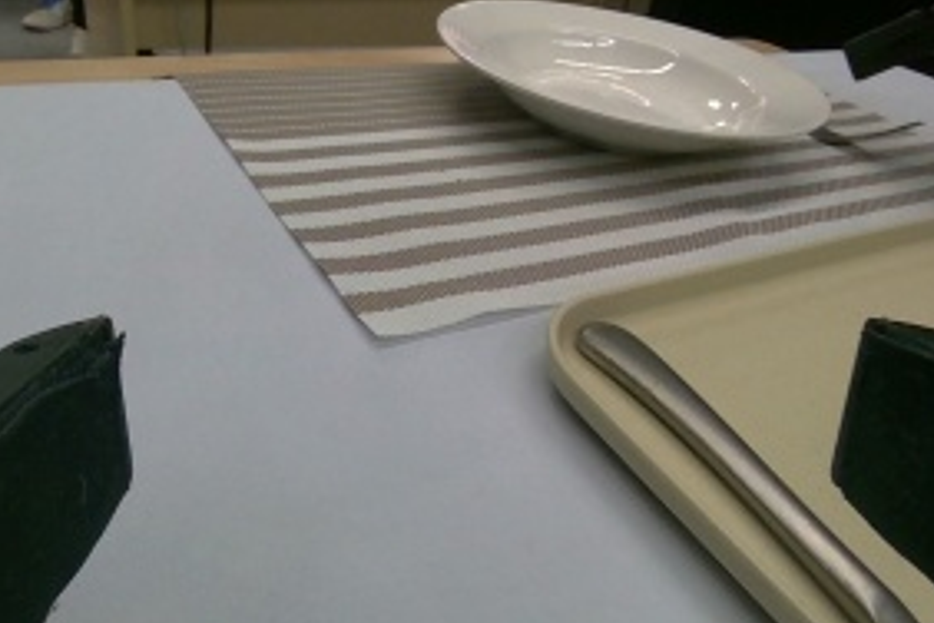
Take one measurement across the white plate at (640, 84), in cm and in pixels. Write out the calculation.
Real size ≈ 18.5 cm
Opposite edges: (453, 47), (823, 122)
Apparent size = sqrt((823 - 453)^2 + (122 - 47)^2) = 378 px
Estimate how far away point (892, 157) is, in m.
0.428
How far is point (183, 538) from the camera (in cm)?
16.0
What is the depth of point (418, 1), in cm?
169.3
